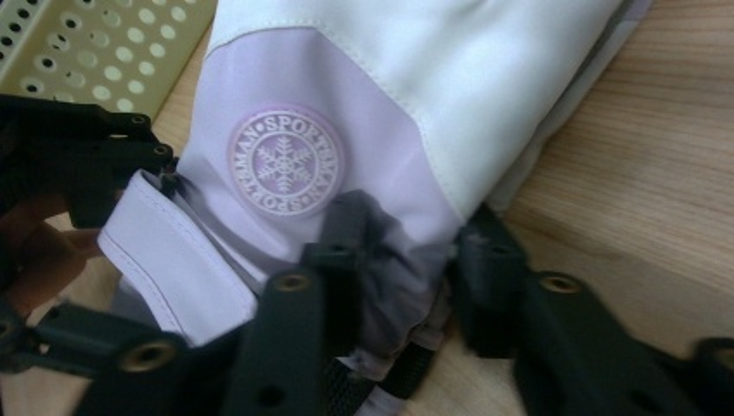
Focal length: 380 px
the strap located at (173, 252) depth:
11.2 centimetres
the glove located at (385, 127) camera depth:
9.4 centimetres
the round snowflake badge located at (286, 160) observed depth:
9.9 centimetres
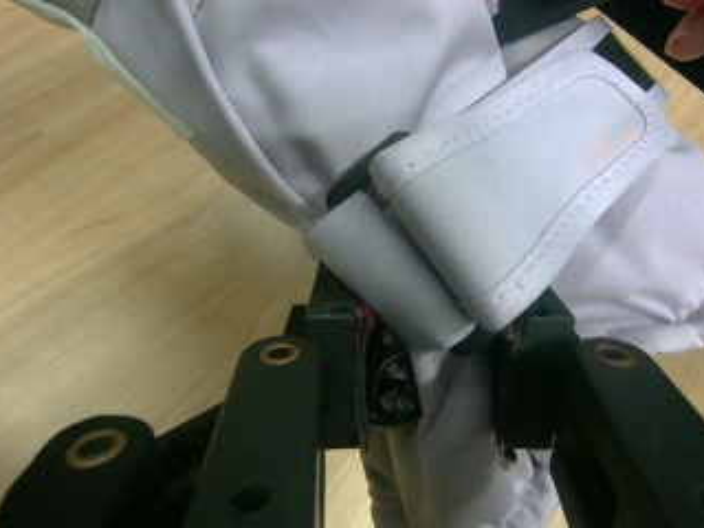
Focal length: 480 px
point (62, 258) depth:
23.0 centimetres
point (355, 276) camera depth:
8.0 centimetres
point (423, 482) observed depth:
8.9 centimetres
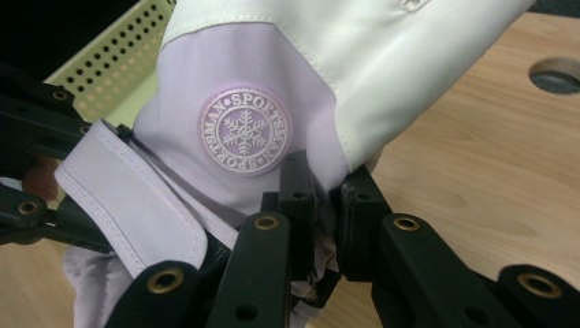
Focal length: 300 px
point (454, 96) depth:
29.6 centimetres
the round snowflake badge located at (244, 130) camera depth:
8.9 centimetres
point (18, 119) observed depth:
12.0 centimetres
